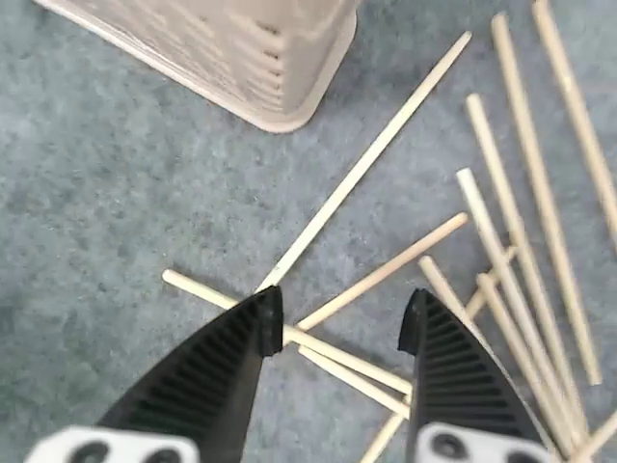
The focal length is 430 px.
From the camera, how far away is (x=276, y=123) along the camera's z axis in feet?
0.653

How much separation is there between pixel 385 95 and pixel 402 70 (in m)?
0.014

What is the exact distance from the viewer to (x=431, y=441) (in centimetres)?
7.6

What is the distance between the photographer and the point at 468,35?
20.4 cm

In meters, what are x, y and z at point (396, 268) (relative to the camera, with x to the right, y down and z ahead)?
(0.039, 0.018, 0.212)

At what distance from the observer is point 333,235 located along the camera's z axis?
20.9cm

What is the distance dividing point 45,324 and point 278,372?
11.2 cm

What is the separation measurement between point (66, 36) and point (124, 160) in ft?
0.193

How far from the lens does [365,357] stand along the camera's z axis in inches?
8.53

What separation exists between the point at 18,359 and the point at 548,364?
0.259 meters

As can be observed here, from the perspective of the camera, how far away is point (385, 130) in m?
0.204

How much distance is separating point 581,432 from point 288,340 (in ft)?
0.523

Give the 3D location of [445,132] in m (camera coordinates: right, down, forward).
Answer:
(0.061, -0.048, 0.208)

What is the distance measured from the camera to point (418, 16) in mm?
201

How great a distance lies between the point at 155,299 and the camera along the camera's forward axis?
0.679 feet

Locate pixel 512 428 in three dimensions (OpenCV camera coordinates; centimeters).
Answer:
(3.6, 3.6, 8.1)

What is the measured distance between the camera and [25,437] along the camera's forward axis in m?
0.211

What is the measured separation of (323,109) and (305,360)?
0.122 metres
